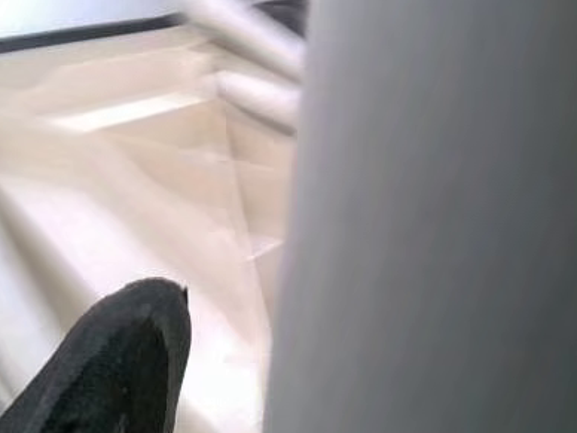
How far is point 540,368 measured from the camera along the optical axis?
0.241 feet

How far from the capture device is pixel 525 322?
0.075 meters

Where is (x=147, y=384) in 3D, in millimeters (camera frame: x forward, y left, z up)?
(78, 18, -22)

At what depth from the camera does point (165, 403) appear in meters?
0.086

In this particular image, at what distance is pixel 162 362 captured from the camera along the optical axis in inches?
3.29

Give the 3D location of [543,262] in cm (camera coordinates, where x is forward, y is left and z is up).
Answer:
(7.4, -3.1, -0.6)

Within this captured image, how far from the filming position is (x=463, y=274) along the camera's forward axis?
8.2 cm

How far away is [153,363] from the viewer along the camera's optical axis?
8.1 centimetres

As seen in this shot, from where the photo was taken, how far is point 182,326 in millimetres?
91

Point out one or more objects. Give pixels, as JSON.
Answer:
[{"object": "leg", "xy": [513, 232]}]

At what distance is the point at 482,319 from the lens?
0.260 feet
